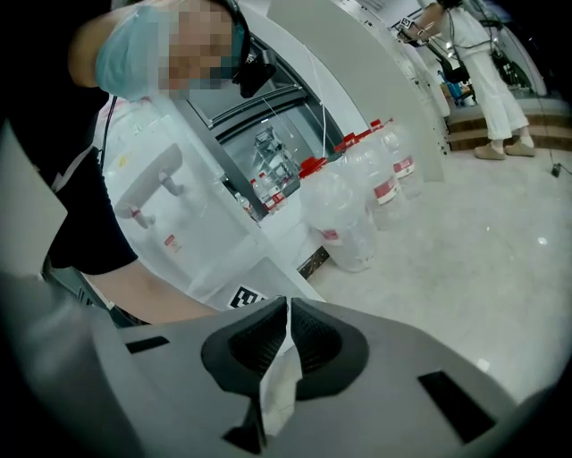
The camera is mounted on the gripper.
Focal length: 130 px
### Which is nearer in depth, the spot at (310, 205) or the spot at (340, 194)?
the spot at (340, 194)

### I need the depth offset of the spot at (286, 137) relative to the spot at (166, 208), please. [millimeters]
approximately 880 mm

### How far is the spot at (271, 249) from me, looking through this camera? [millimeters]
approximately 399 mm

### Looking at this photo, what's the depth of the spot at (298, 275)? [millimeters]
approximately 456 mm

